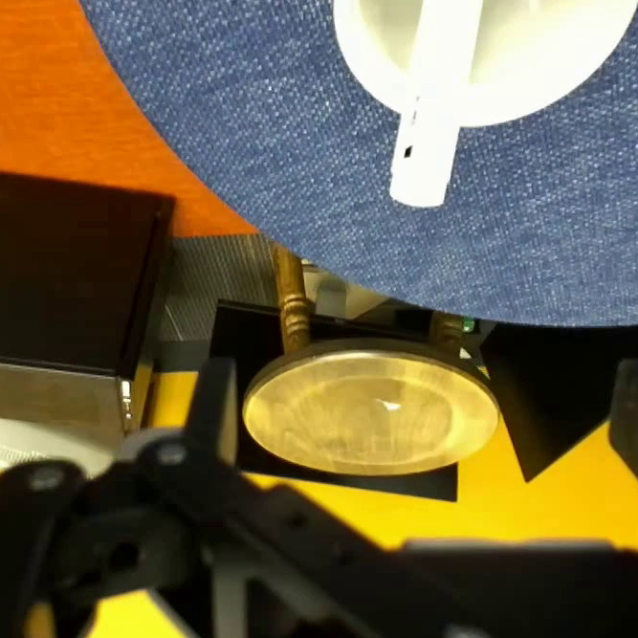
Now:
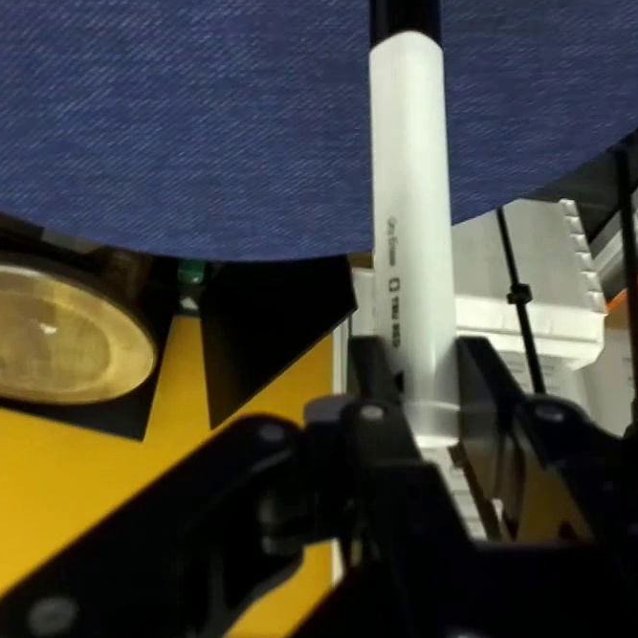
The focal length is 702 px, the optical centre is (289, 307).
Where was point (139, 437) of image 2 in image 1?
[452, 498]
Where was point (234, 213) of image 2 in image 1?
out of view
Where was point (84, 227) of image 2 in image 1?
[523, 311]
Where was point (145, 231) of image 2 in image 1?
[590, 305]
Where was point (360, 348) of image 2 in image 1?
on the gripper
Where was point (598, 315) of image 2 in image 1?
out of view
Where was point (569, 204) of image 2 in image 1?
out of view
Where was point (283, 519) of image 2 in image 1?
on the gripper
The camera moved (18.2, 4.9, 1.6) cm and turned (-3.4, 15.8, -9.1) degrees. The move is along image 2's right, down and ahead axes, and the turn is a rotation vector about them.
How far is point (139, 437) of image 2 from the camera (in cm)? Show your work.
In image 1: (452, 498)
Lens distortion: small
Without the rotation = (452, 498) rotated by (3.4, -15.8, 9.1) degrees = (228, 458)
Parallax in x = 228 − 139 = 89 px
Pixels from centre = 228 − 289 = -61 px
Depth = (focal length × move right − pixels from centre × move ahead) ÷ parallax = (702 × 18.2 − (-61) × 1.6) ÷ 89 = (12776.4 − (-97.6)) ÷ 89 = 12874 ÷ 89 = 144.7 cm
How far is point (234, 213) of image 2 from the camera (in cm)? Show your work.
In image 1: out of view, so can't triangulate
Depth by eye ≈ 51.7 cm
